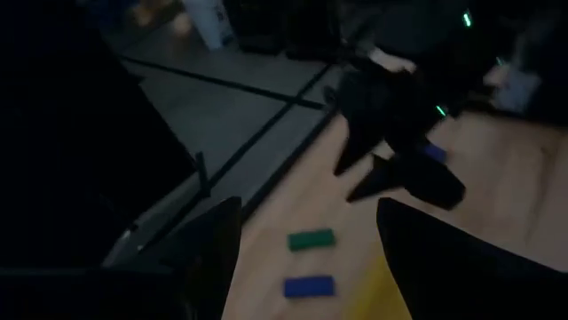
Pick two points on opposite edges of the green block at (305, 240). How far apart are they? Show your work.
Physical size ≈ 7.7 cm
Endpoints: (287, 243), (334, 236)
Apparent size = sqrt((334 - 287)^2 + (243 - 236)^2) = 48 px
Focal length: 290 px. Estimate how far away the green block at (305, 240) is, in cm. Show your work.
Distance from the camera = focal length * physical size / apparent size = 290 * 7.7 / 48 = 46.5 cm
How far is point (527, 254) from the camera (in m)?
0.379
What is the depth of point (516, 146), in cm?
49.3
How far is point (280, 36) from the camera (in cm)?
278.3
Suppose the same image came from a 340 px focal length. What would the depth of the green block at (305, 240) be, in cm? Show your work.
Distance from the camera = focal length * physical size / apparent size = 340 * 7.7 / 48 = 54.5 cm
